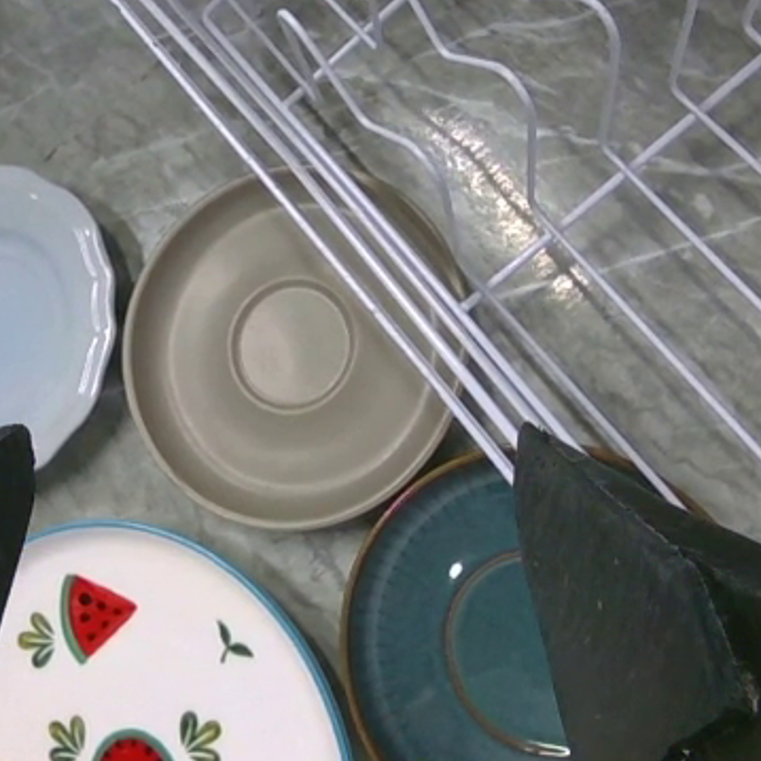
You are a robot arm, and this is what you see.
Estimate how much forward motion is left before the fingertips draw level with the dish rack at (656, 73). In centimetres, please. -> Close to 19.1 cm.
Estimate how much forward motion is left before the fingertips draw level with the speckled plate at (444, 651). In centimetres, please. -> Close to 2.4 cm.
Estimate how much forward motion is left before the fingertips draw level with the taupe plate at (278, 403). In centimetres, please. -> Close to 11.4 cm.
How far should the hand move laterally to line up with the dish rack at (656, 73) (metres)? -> Around 0.135 m to the right.
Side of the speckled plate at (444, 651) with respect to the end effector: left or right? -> Looks like right.
